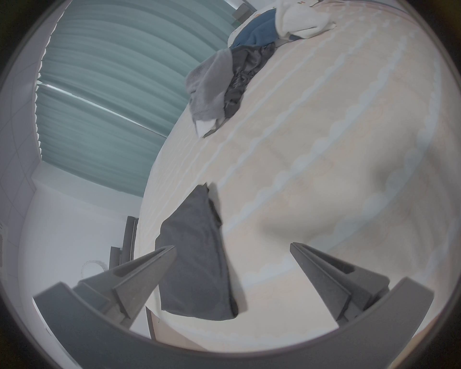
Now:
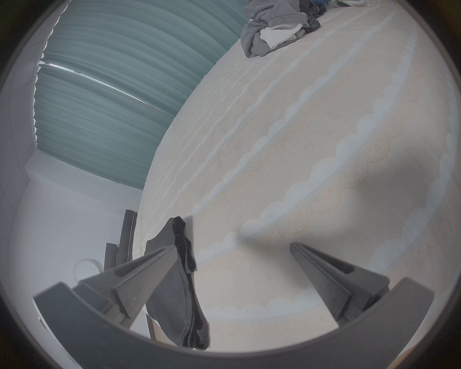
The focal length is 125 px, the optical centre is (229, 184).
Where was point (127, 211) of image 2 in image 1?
[128, 217]
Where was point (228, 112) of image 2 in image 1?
[174, 192]
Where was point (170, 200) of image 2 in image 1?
[153, 233]
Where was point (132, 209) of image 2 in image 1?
[133, 215]
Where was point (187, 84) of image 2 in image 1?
[175, 106]
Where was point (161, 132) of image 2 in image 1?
[156, 148]
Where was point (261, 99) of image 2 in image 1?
[182, 199]
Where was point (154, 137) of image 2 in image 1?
[149, 152]
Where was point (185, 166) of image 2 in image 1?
[159, 215]
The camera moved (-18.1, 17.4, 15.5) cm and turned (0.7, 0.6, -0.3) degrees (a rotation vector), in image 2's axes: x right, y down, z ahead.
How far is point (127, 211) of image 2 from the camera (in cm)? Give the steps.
In image 1: (128, 217)
Lens distortion: too large to triangulate
Depth by eye ≈ 178.9 cm
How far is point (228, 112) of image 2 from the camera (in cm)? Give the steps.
In image 1: (174, 192)
Lens distortion: too large to triangulate
Depth by eye ≈ 23.0 cm
